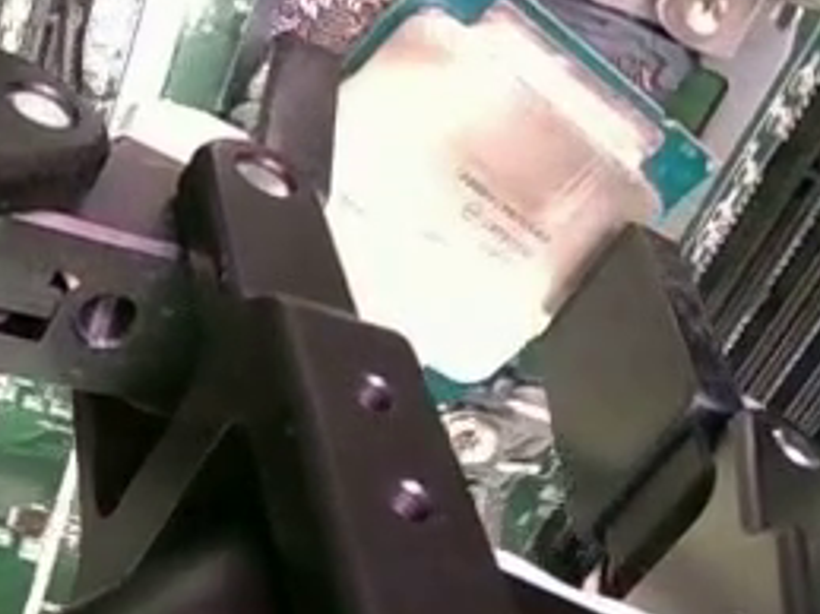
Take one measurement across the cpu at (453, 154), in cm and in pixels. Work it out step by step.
Physical size ~ 3.7 cm
Opposite edges: (356, 68), (581, 267)
Size in the image = sqrt((581 - 356)**2 + (267 - 68)**2) = 300 px
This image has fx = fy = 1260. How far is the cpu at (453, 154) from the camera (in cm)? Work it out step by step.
Distance = focal length * physical size / size in the image = 1260 * 3.7 / 300 = 15.5 cm
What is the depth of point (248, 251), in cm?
9.9
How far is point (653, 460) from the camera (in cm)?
12.6
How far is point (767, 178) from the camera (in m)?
0.16
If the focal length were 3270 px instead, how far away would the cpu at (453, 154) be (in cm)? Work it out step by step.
Distance = focal length * physical size / size in the image = 3270 * 3.7 / 300 = 40.3 cm
